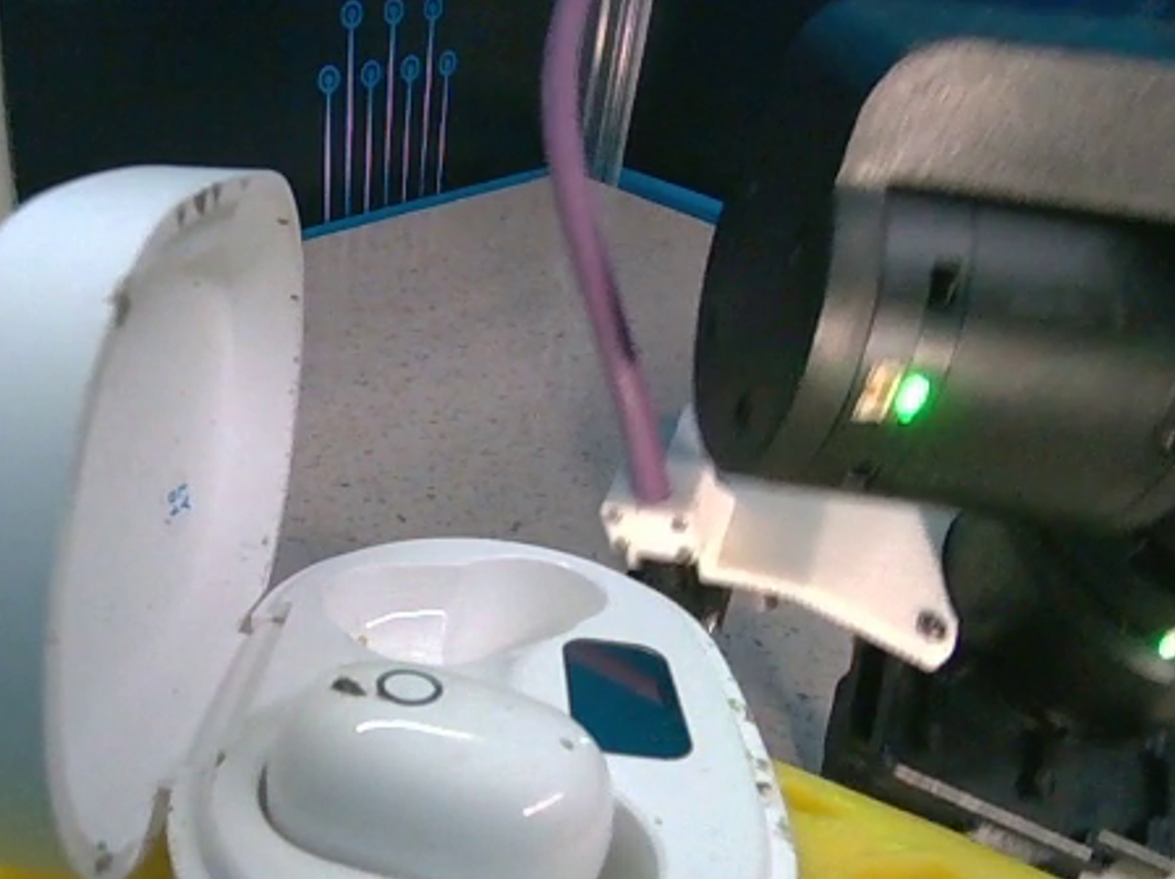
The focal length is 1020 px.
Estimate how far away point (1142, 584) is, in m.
0.171
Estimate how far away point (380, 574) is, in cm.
9.1
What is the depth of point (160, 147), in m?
0.588
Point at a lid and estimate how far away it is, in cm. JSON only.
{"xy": [40, 516], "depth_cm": 4.5}
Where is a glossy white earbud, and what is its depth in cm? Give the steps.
Pixel: (448, 783)
Edges: (285, 720), (605, 850)
Size in the image = sqrt((605 - 285)**2 + (850 - 720)**2) = 345 px
Physical size ~ 2.0 cm
Distance from the camera = focal length * physical size / size in the image = 1020 * 2.0 / 345 = 5.9 cm
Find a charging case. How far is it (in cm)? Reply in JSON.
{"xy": [92, 665], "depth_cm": 6.5}
